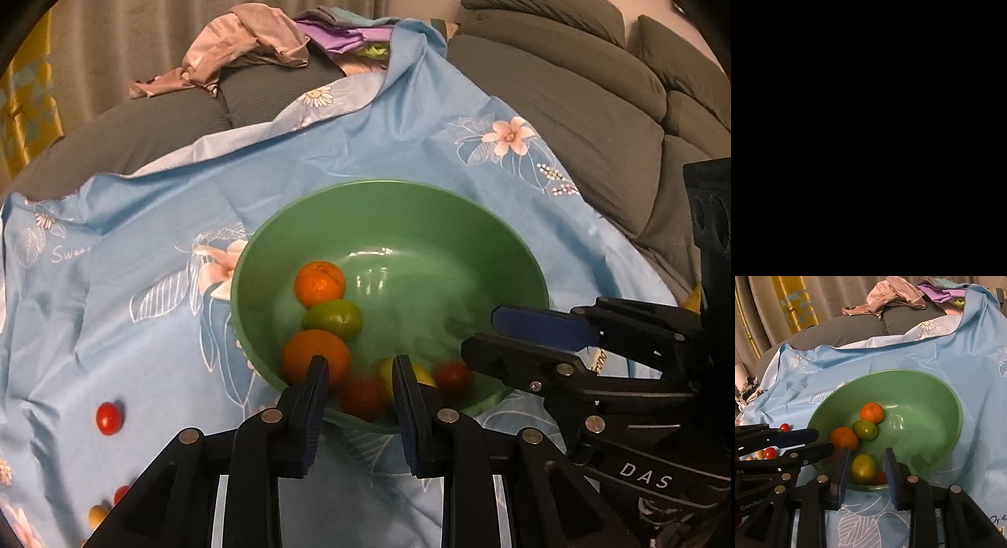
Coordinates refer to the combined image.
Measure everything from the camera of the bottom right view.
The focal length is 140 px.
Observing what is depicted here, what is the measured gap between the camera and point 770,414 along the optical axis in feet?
1.220

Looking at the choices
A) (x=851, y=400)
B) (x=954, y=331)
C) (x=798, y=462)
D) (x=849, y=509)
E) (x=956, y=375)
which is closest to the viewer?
(x=798, y=462)

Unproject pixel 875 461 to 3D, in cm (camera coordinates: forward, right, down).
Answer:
(20.3, 0.8, 7.3)

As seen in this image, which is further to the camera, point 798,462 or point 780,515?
point 798,462

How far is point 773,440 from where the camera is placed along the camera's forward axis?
0.407ft

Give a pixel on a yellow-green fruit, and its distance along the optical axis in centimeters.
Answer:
(863, 467), 16.6 centimeters

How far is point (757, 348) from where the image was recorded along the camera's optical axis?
0.838 metres

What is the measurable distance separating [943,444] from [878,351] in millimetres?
456

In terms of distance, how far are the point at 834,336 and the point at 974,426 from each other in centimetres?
58.1

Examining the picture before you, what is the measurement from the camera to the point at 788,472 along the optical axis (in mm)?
85

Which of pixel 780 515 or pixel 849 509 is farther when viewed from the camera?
pixel 849 509

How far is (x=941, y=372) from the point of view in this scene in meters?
0.344

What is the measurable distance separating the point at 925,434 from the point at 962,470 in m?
0.083

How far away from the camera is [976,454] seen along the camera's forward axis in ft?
0.492

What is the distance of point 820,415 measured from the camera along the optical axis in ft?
0.709

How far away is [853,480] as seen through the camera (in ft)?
0.534

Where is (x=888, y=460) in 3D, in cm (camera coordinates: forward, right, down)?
(9.8, 1.3, 3.4)

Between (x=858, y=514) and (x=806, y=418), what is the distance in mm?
266
